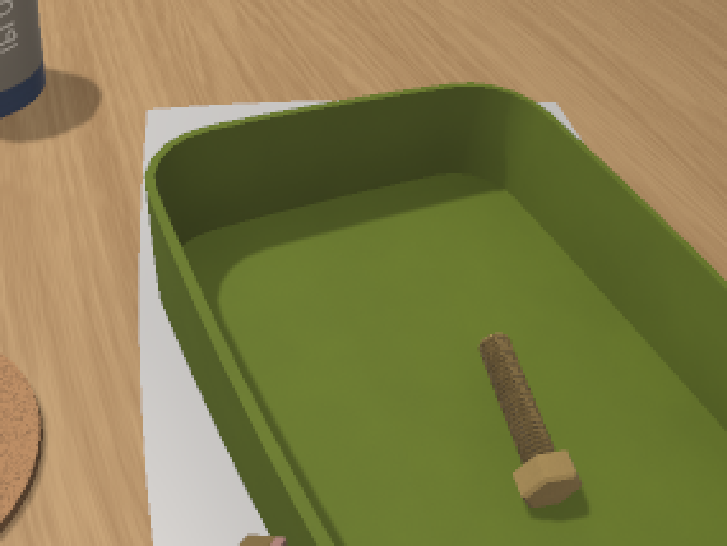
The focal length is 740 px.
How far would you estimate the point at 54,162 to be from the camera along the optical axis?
0.336 metres

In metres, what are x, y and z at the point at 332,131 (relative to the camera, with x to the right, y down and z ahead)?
(-0.013, -0.057, 0.300)

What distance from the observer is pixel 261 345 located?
26.4 cm

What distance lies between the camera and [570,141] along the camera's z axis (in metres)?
0.295

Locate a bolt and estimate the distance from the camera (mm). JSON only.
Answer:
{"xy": [542, 463], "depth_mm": 215}

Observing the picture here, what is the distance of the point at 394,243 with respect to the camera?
30.9cm

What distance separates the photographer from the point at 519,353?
0.890 feet

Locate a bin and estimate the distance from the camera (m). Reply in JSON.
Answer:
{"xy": [417, 488], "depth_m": 0.227}

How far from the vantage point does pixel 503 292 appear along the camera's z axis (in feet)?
0.965

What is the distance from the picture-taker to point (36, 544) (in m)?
0.205

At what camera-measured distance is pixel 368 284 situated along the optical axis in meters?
0.290

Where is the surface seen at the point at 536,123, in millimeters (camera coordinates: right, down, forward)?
(73, -65, 312)
